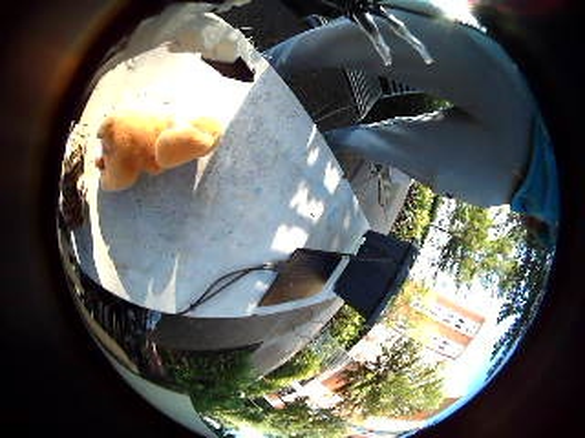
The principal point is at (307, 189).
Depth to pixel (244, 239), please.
approximately 0.266 m
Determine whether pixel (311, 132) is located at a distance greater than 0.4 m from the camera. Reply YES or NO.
NO
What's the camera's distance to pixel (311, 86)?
approximately 0.786 m
